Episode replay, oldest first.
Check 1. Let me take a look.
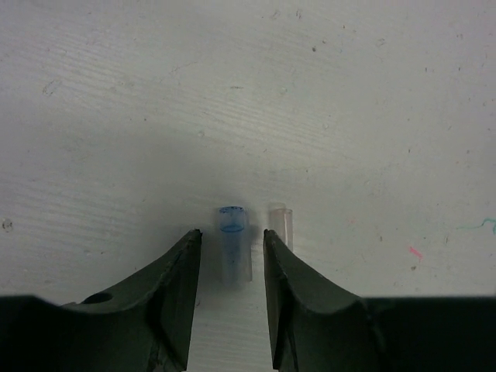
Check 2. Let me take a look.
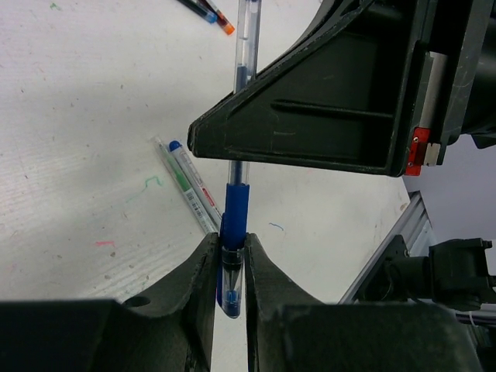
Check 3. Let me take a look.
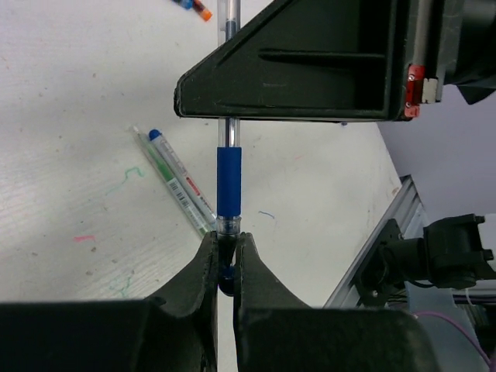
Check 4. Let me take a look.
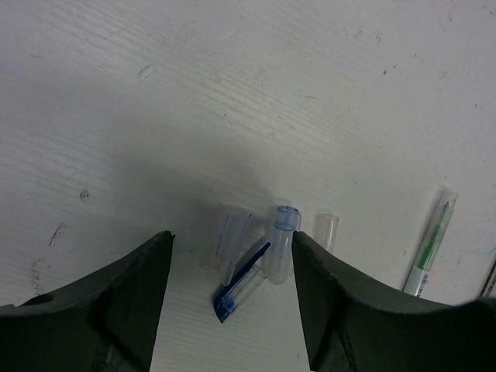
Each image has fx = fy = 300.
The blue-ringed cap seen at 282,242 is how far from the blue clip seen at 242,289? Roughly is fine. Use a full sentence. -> The real-world distance between the blue clip seen at 242,289 and the blue-ringed cap seen at 282,242 is approximately 34 millimeters.
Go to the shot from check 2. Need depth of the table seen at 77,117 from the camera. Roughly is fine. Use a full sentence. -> The camera is separated from the table seen at 77,117 by 216 millimeters.
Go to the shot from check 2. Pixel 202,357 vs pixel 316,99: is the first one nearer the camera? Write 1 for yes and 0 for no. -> 1
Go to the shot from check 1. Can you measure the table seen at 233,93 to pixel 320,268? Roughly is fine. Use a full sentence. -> The 3D distance between the table seen at 233,93 and pixel 320,268 comes to 106 millimeters.
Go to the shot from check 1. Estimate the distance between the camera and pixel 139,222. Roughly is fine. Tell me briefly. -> The camera depth at pixel 139,222 is 144 millimeters.
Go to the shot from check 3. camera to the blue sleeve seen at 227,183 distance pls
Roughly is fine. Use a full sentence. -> In camera coordinates, the blue sleeve seen at 227,183 has a depth of 122 millimeters.
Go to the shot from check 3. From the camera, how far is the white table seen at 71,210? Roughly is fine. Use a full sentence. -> Seen from the camera, the white table seen at 71,210 lies at a depth of 198 millimeters.
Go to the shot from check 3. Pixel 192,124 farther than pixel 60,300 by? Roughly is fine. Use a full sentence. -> Pixel 192,124 sits deeper in the scene than pixel 60,300, by 108 millimeters.
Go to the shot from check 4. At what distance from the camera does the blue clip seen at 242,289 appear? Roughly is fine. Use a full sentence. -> The blue clip seen at 242,289 is at a depth of 169 millimeters.
